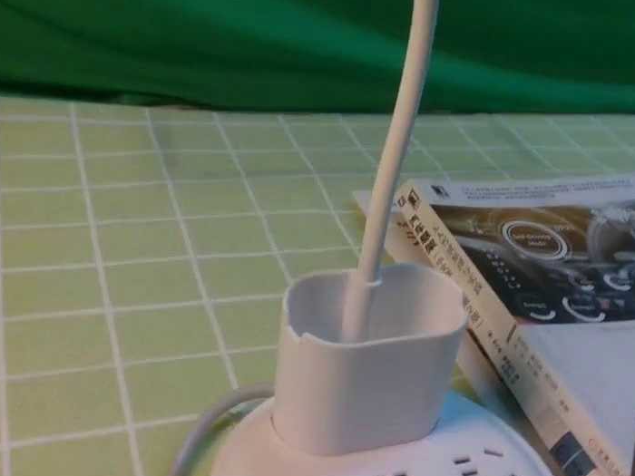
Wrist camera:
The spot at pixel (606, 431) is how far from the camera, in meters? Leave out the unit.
0.321
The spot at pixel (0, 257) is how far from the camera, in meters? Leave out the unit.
0.447
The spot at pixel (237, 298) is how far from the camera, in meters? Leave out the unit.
0.438
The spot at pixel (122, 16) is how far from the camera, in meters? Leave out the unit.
0.574
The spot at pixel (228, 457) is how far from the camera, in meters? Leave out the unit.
0.310
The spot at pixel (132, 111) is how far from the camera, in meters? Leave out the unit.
0.597
